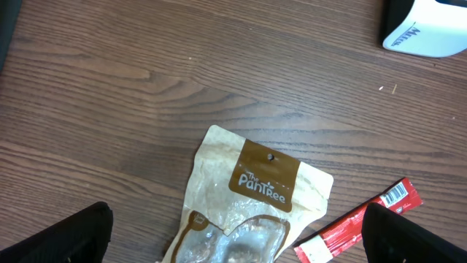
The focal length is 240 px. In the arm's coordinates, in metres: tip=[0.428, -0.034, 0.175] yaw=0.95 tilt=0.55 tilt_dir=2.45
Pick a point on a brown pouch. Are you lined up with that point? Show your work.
Brown pouch: at (251, 201)
Spot straight below the gripper: (226, 177)
Error right in the image ≈ 0.025 m
Error up in the image ≈ -0.024 m
Image right, in the arm's axes = (cos(yaw), sin(yaw)) = (cos(0.95), sin(0.95)) = (0.582, 0.813)
Image up, in the arm's axes = (-sin(yaw), cos(yaw)) = (-0.813, 0.582)
Move = error right * image right + error up * image up = 0.025 * (0.582, 0.813) + (-0.024) * (-0.813, 0.582) = (0.034, 0.006) m
Goal = tip + move = (0.428, -0.034) + (0.034, 0.006) = (0.462, -0.028) m
Distance to move = sqrt(0.034^2 + 0.006^2) = 0.035 m
Lined up (within 0.02 m)? 0.035 >= 0.02, so no
